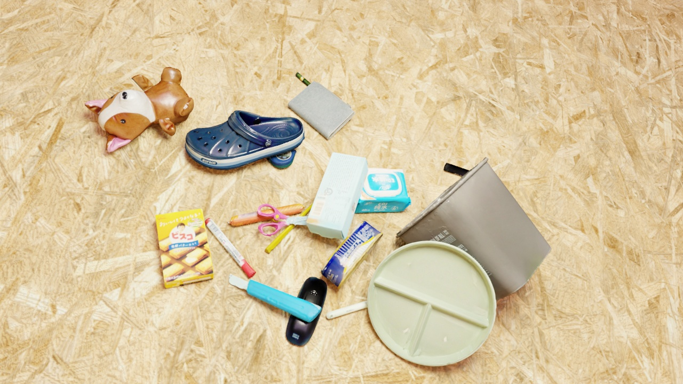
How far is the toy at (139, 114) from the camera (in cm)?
100.4
